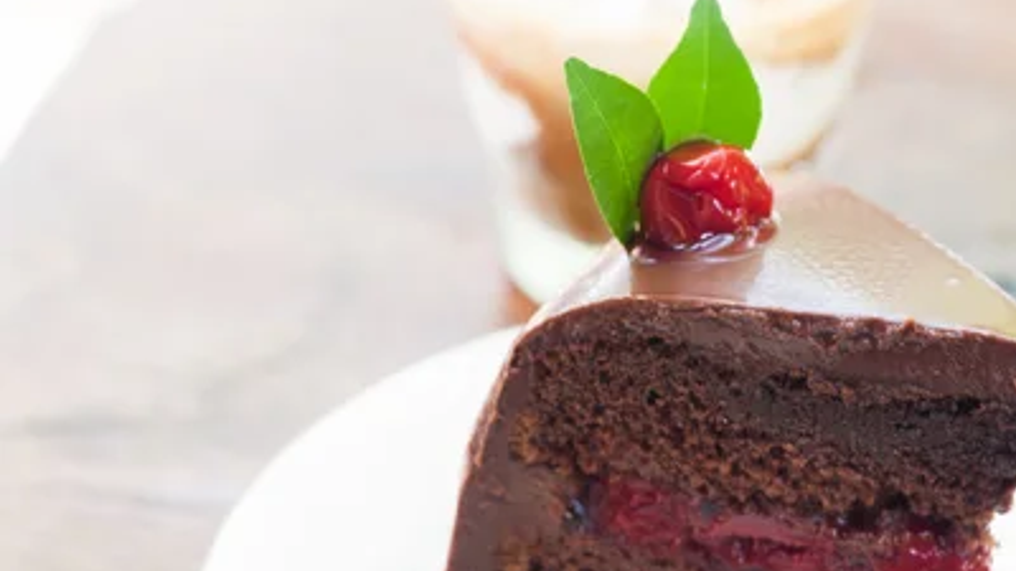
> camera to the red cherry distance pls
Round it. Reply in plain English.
The z-distance from the camera to the red cherry is 41cm.
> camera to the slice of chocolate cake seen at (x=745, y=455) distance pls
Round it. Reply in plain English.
The z-distance from the camera to the slice of chocolate cake seen at (x=745, y=455) is 41cm.
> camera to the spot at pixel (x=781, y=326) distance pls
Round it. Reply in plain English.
The z-distance from the camera to the spot at pixel (x=781, y=326) is 40cm.
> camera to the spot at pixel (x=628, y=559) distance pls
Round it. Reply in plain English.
The z-distance from the camera to the spot at pixel (x=628, y=559) is 43cm.
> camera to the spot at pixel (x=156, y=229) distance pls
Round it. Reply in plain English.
The z-distance from the camera to the spot at pixel (x=156, y=229) is 55cm.
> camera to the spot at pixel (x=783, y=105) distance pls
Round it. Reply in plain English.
The z-distance from the camera to the spot at pixel (x=783, y=105) is 54cm.
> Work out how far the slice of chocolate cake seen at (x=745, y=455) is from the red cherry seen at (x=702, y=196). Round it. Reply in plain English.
The real-world distance between the slice of chocolate cake seen at (x=745, y=455) and the red cherry seen at (x=702, y=196) is approximately 4cm.
